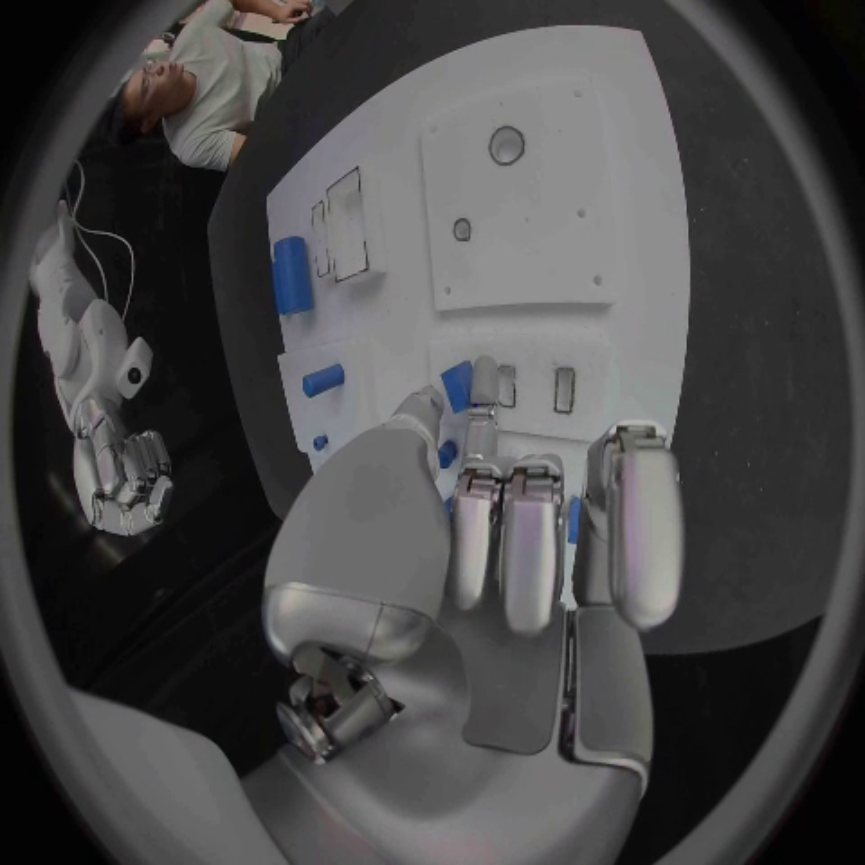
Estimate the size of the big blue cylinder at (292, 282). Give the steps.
True size ~ 5.9 cm
Edges: (288, 239), (295, 312)
Size in the image = sqrt((295 - 288)**2 + (312 - 239)**2) = 73 px
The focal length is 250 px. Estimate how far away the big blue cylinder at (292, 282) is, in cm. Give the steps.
Depth = focal length * true size / size in the image = 250 * 5.9 / 73 = 20.2 cm
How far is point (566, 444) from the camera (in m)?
0.144
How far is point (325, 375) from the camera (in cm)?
19.0
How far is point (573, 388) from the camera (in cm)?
12.8
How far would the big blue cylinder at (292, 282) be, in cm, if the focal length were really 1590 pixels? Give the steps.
Depth = focal length * true size / size in the image = 1590 * 5.9 / 73 = 128.5 cm
